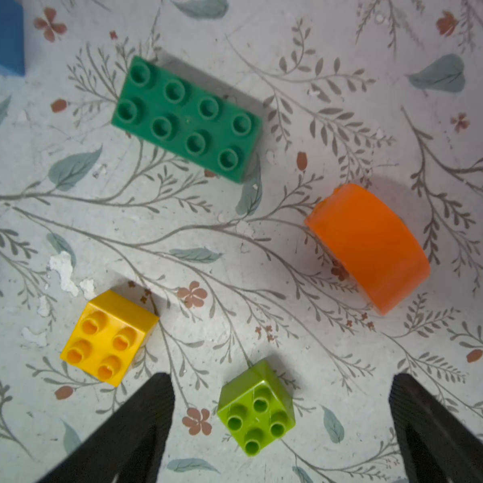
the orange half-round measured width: 3.2 centimetres.
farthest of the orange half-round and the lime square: The lime square.
